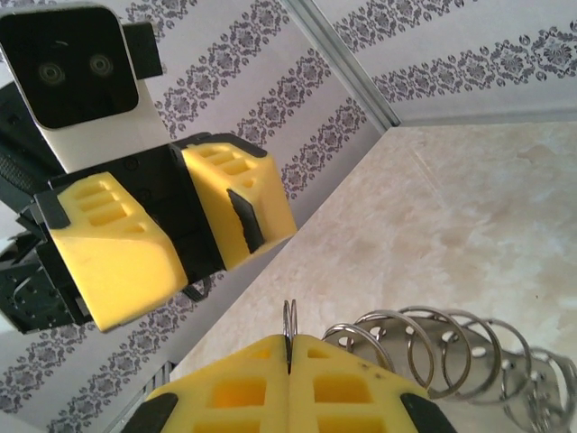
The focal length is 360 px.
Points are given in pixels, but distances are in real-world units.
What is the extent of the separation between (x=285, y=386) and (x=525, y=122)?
564 millimetres

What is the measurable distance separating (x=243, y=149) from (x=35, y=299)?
192mm

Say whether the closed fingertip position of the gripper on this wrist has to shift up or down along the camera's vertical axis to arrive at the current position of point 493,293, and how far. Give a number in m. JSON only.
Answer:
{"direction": "down", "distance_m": 0.039}

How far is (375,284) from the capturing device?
0.485 m

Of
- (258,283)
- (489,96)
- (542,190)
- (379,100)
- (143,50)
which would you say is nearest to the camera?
(143,50)

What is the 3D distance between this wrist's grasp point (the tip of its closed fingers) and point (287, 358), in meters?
0.017

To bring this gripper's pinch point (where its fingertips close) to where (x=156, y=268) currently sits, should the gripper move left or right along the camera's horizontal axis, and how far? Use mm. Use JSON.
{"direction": "left", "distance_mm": 37}

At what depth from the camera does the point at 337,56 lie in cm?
73.5

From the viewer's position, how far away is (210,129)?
2.301ft

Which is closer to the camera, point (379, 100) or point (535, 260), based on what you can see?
point (535, 260)

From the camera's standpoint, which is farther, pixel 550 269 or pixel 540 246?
pixel 540 246

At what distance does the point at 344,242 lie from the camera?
1.991 feet

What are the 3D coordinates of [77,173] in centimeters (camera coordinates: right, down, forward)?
(-9.0, -2.0, 15.0)

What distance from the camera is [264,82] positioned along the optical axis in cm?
71.7

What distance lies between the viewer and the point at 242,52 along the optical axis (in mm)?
689

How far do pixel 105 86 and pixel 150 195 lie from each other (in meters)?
0.049

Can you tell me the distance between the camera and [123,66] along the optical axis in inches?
5.89

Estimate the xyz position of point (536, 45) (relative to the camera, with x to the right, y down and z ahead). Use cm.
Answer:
(30.7, -21.6, 43.4)

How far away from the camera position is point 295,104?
748 mm

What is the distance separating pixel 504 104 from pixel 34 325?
0.642 metres

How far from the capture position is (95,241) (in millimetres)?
97

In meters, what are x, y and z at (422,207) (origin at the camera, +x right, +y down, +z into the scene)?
(0.197, -0.018, 0.522)

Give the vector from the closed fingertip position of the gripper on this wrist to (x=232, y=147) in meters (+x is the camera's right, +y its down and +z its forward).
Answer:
(-0.024, -0.065, 0.053)

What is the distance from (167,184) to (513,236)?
0.375 meters

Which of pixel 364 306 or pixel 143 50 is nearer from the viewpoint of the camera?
pixel 143 50

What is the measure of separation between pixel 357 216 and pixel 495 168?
233mm

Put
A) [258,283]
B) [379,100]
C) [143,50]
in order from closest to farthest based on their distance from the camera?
[143,50] → [258,283] → [379,100]
